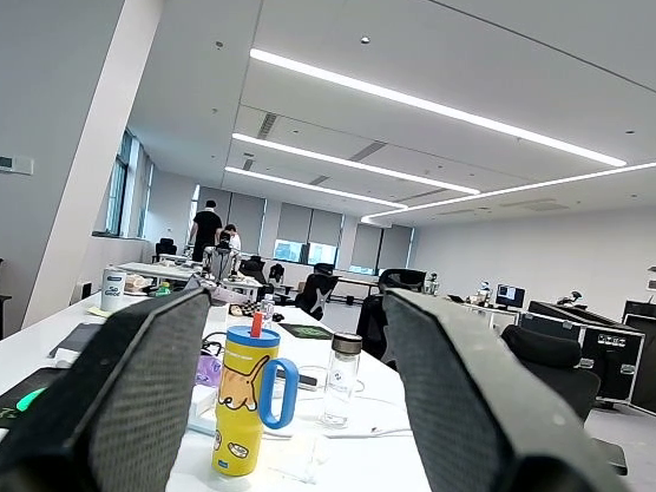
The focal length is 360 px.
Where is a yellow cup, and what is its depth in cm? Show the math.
Location: (250, 361)
Edge pixels: (217, 397), (294, 409)
Size in the image = sqrt((294 - 217)^2 + (409 - 397)^2) = 78 px
Real size ≈ 11.7 cm
Distance from the camera = focal length * real size / size in the image = 360 * 11.7 / 78 = 54.0 cm
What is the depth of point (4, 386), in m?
0.680
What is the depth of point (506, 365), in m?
0.062
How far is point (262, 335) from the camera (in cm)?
53.4
